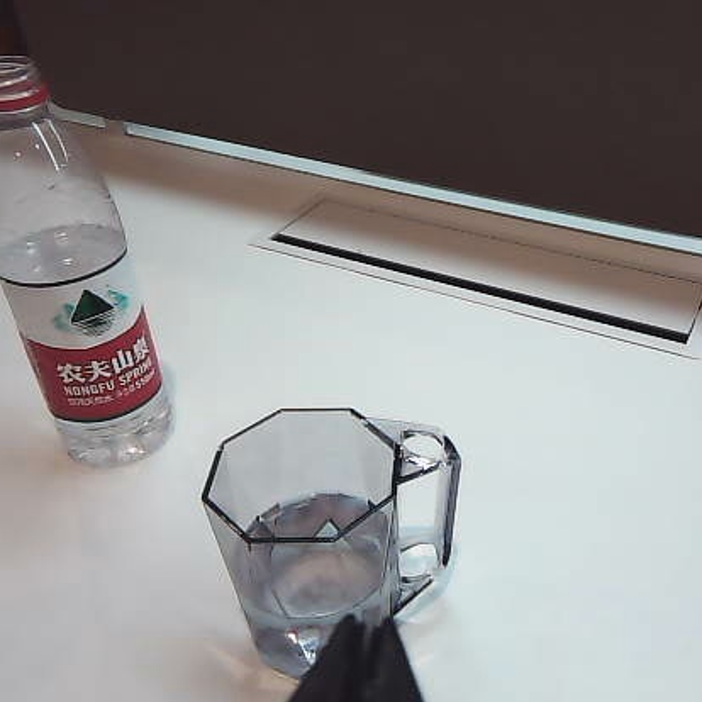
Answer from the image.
Which has the lower depth value, the bottle or the mug?
A: the mug
B: the bottle

A

will need to grip the mug, how wide is it
A: 1.1 in
B: 4.2 in
C: 8.2 in
D: 2.1 in

B

